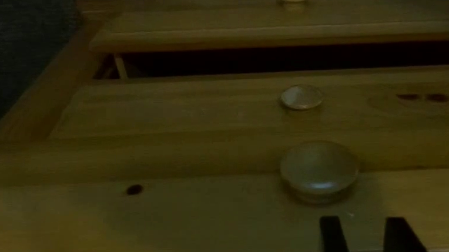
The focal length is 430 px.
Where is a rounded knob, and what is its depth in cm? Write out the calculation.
Location: (320, 163)
Edge pixels: (280, 172), (358, 172)
Span in the image = 358 - 280 = 78 px
True span ~ 4.3 cm
Depth = focal length * true span / span in the image = 430 * 4.3 / 78 = 23.7 cm
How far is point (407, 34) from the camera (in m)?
0.55
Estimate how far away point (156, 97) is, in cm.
48.2
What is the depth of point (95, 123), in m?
0.45
